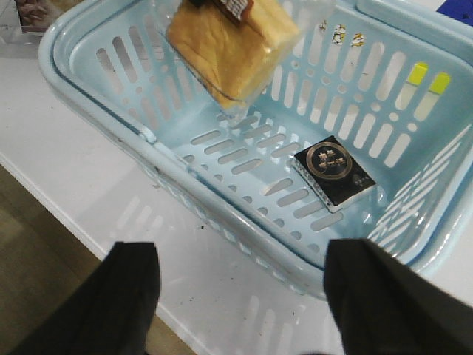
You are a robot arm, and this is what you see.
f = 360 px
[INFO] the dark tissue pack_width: 2.7 inches
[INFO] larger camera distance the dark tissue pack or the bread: the dark tissue pack
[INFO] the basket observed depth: 13.1 inches
